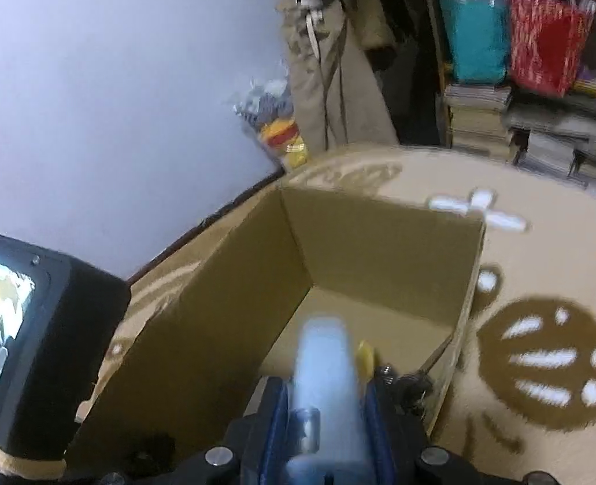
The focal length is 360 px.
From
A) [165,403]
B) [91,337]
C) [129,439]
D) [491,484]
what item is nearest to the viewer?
[491,484]

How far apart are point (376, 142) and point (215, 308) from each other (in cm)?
102.9

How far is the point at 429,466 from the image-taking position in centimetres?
6.4

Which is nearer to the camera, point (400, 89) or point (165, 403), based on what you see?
point (165, 403)

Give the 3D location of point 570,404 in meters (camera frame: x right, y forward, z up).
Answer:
(0.185, 0.171, -0.103)

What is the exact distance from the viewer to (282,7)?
0.964 m

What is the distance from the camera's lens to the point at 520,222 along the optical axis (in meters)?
0.319

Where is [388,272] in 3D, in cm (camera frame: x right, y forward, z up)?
(6.4, 25.0, -2.1)

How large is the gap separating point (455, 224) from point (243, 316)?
0.497ft

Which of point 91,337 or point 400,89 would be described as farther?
point 400,89

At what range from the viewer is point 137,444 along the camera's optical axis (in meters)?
0.172

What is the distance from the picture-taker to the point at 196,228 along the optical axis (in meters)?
1.283

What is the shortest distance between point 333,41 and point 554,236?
89.1 cm

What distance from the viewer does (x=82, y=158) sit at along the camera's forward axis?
951 mm

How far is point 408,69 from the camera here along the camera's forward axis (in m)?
1.070

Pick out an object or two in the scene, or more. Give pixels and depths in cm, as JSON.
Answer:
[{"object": "open box", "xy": [384, 237], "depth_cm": 22.8}]

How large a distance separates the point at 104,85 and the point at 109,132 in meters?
0.158

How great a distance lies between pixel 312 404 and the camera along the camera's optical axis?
3.87 inches
